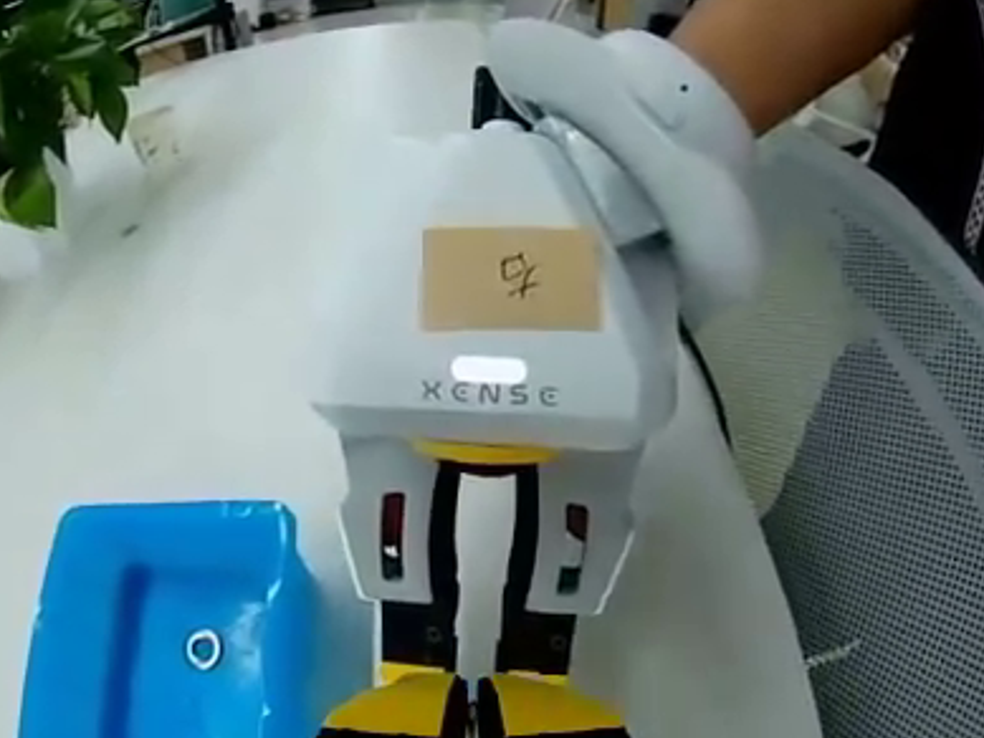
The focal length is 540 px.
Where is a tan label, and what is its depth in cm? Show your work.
Location: (494, 279)
Edges: (423, 279), (598, 279)
Apparent span = 598 − 423 = 175 px
Real span ≈ 2.6 cm
Distance from the camera = focal length × real span / apparent span = 540 × 2.6 / 175 = 8.0 cm
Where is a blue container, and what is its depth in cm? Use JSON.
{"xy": [163, 708], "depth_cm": 18.9}
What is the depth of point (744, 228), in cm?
7.5
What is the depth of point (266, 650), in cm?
16.6
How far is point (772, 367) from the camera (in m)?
0.308
